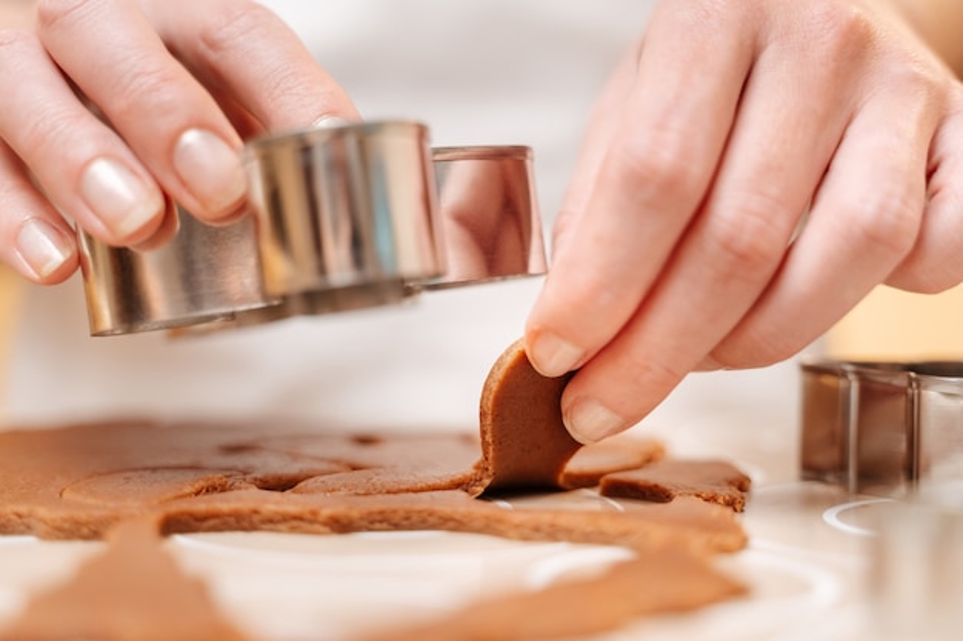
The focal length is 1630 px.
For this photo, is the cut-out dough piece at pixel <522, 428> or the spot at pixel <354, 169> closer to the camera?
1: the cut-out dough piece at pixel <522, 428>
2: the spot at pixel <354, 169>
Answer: 2
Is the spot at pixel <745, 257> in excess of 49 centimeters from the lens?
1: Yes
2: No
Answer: 2
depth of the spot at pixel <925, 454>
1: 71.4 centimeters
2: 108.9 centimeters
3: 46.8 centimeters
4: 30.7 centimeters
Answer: 4
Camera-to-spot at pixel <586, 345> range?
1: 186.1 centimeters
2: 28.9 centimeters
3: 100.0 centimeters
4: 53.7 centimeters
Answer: 2
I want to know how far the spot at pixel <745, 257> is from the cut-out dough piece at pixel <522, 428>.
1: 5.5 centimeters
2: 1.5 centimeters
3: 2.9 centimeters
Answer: 1
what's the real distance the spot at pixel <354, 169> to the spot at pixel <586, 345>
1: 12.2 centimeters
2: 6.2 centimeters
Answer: 2
